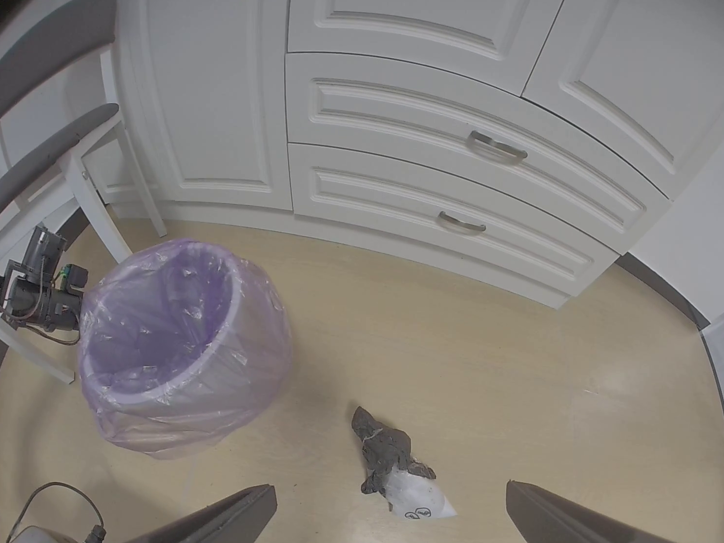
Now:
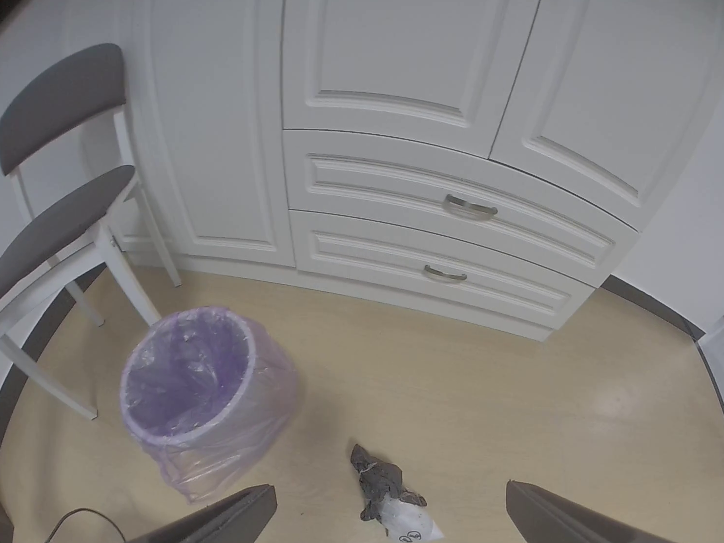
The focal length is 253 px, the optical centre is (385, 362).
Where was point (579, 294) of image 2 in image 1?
[602, 260]
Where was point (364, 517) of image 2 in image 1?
[365, 489]
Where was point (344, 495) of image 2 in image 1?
[343, 464]
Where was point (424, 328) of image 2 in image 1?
[434, 284]
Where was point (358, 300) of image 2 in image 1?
[362, 250]
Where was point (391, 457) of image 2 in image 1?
[397, 423]
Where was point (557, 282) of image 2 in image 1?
[582, 244]
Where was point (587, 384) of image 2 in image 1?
[599, 357]
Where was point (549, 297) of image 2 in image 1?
[571, 259]
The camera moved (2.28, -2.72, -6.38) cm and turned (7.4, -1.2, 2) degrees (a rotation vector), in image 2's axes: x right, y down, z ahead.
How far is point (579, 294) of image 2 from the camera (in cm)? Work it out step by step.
Match in image 1: (602, 260)
Lens distortion: too large to triangulate
Estimated depth ≈ 56.4 cm
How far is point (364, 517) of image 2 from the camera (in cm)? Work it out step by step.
Match in image 1: (365, 489)
Lens distortion: too large to triangulate
Estimated depth ≈ 43.4 cm
